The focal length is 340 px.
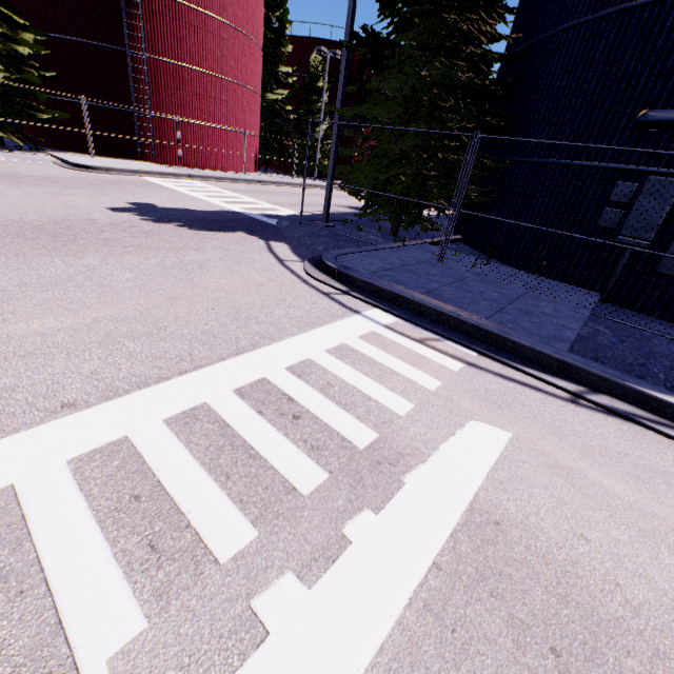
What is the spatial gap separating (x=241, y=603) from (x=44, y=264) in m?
6.35

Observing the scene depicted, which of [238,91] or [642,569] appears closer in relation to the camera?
[642,569]

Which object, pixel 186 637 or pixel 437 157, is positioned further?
pixel 437 157

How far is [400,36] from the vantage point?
9594mm

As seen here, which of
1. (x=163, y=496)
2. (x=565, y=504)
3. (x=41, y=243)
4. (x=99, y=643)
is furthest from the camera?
(x=41, y=243)

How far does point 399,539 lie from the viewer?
2.35 m

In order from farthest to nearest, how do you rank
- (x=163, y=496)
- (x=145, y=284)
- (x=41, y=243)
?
(x=41, y=243)
(x=145, y=284)
(x=163, y=496)

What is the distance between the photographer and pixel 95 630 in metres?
1.70

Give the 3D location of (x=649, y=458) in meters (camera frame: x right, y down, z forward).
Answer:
(3.26, 1.27, 3.52)

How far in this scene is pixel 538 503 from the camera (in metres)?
2.80

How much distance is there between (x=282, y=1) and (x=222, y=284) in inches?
1440

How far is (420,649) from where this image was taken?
5.99 ft

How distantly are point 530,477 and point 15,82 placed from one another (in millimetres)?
29942

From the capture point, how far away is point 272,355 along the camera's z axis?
4.21 metres

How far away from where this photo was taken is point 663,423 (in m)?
4.02

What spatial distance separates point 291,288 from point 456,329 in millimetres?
3068

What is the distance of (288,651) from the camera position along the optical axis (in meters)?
1.74

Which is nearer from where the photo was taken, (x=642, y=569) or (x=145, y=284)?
(x=642, y=569)

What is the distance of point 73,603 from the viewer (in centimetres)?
178

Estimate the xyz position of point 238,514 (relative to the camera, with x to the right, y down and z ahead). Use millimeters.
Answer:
(-684, 1232, 2340)

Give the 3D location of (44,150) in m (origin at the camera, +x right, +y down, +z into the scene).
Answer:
(-17.33, -11.09, 19.98)

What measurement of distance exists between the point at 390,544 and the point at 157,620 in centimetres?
142

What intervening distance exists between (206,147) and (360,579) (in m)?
29.4
